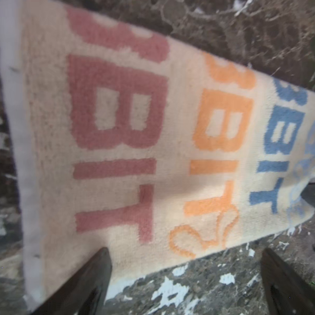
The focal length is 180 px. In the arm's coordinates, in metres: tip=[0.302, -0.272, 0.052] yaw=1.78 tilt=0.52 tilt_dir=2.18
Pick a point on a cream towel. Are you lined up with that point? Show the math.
Cream towel: at (157, 137)
Where the gripper would land: (163, 229)
Offset right in the image ≈ -0.003 m
Offset up in the image ≈ 0.059 m
Image right, in the arm's axes = (cos(yaw), sin(yaw)) = (cos(1.78), sin(1.78)) = (-0.208, 0.978)
Image up, in the arm's axes = (-sin(yaw), cos(yaw)) = (-0.978, -0.208)
Move = offset right · image right + offset up · image up = -0.003 · (-0.208, 0.978) + 0.059 · (-0.978, -0.208) = (-0.057, -0.015) m
Goal = tip + move = (0.302, -0.272) + (-0.057, -0.015) = (0.245, -0.287) m
Distance to move = √((-0.057)² + (-0.015)²) = 0.059 m
Lined up (within 0.02 m)? 0.059 ≥ 0.02, so no
